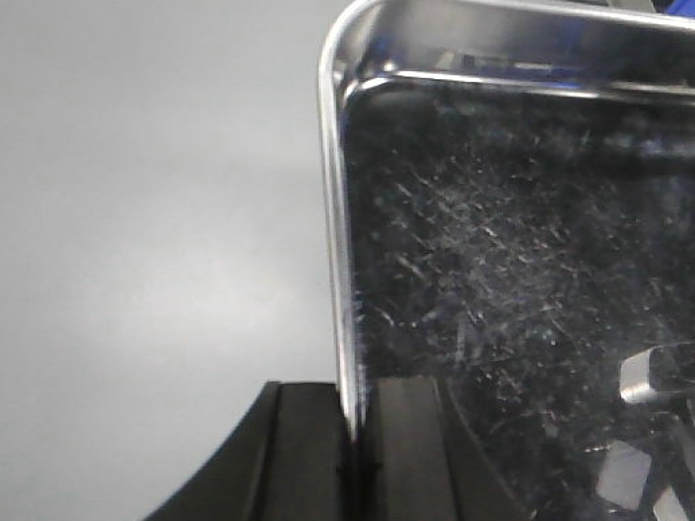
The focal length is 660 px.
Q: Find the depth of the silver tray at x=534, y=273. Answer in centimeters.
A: About 17.9 centimeters
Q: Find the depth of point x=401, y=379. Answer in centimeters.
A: About 10.6 centimeters
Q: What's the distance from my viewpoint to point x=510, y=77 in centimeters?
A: About 20.4 centimeters
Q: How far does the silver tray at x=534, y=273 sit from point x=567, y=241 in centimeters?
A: About 1.7 centimeters
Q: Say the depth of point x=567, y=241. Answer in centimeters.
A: About 18.7 centimeters
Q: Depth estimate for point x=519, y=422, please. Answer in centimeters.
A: About 16.5 centimeters
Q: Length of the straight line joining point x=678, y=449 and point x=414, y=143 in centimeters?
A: About 10.8 centimeters
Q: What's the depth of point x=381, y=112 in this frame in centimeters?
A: About 18.7 centimeters
